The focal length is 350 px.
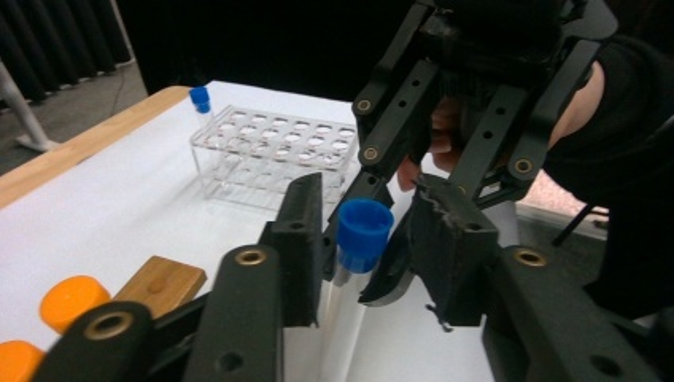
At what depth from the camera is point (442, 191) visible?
8.9cm

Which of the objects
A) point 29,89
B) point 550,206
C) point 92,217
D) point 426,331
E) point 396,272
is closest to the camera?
point 396,272

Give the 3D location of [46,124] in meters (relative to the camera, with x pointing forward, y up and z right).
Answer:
(1.718, 0.334, -1.456)

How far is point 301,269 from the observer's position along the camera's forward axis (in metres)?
0.078

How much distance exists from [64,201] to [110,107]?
1863 millimetres

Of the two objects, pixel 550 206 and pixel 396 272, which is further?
pixel 550 206

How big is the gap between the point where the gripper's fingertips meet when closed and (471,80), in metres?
0.077

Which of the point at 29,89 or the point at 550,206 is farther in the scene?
the point at 29,89

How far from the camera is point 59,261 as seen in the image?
301 mm

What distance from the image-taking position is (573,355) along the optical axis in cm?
4.9

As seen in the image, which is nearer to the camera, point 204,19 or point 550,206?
point 204,19

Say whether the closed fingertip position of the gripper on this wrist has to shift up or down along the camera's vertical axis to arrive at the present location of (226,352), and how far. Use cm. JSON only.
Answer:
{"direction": "down", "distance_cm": 1.6}

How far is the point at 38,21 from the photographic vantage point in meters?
1.820

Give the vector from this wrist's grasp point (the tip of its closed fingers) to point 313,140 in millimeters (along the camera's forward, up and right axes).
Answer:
(223, 57, -32)

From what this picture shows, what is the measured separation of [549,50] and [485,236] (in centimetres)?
8.6

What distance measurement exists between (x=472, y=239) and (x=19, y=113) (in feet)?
6.324

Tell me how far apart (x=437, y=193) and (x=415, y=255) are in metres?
0.028

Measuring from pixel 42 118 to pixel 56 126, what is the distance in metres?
0.136

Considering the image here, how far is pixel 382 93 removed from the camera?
0.147m

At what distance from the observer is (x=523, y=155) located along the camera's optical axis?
0.115 m

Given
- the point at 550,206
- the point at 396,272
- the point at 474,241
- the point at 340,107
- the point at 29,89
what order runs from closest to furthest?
the point at 474,241
the point at 396,272
the point at 340,107
the point at 550,206
the point at 29,89

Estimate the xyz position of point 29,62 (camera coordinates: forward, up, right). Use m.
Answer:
(1.826, 0.685, -1.638)

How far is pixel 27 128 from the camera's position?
1459 millimetres

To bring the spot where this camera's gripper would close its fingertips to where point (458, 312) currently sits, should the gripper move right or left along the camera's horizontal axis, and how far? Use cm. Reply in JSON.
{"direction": "right", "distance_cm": 1.8}

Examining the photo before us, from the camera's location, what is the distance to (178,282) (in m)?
0.186

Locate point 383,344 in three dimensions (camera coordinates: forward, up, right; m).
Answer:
(0.249, -0.111, 0.034)

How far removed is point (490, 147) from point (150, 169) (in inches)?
15.82
